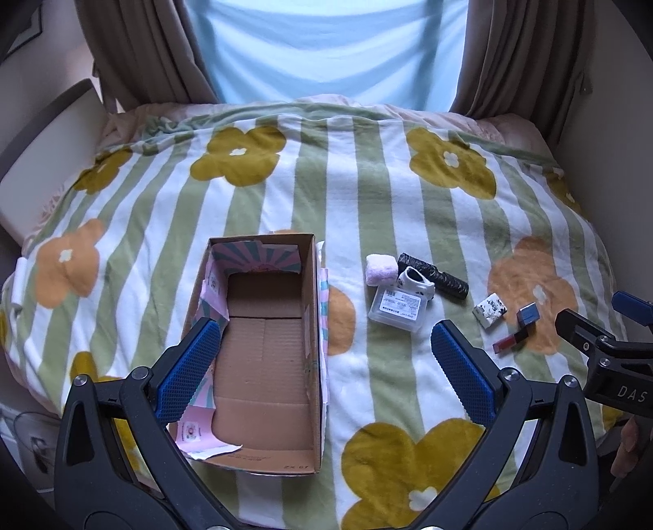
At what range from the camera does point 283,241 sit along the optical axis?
0.371 m

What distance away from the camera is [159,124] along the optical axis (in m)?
0.695

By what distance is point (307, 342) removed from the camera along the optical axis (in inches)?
12.23

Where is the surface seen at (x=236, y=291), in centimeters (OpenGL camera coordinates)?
(-15.2, -6.8, -40.4)

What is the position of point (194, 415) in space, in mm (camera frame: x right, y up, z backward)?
(-167, -209, -235)

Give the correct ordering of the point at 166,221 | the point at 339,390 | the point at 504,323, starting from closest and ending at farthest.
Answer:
the point at 339,390 < the point at 504,323 < the point at 166,221

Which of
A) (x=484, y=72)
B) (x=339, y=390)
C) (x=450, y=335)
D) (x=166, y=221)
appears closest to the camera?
(x=450, y=335)

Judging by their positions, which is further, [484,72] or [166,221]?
[484,72]

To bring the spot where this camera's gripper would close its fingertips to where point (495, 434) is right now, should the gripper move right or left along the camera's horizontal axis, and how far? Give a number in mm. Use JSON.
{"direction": "right", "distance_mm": 45}

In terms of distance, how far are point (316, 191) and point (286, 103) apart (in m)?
0.376

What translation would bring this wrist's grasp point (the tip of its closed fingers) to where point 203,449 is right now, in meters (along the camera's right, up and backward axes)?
(-0.148, -0.205, -0.074)

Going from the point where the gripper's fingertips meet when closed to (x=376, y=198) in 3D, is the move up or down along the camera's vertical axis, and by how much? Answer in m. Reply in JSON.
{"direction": "up", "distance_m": 0.144}

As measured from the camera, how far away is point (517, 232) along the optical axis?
44.7 cm

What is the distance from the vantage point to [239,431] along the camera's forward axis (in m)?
0.270

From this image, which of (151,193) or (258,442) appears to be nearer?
(258,442)

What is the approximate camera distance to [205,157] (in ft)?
1.914

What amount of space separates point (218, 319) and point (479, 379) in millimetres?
352

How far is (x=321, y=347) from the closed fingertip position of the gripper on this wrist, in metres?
0.158

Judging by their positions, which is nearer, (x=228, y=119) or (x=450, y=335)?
(x=450, y=335)

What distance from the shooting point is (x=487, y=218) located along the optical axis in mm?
466

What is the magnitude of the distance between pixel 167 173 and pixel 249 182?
266mm

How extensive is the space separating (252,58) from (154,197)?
28.04 inches

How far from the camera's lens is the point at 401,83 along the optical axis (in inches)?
33.55

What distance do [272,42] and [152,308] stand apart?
0.987 m

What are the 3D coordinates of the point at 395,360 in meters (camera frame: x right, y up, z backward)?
(0.106, -0.169, -0.353)

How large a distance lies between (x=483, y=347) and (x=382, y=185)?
1.249ft

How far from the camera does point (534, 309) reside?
346mm
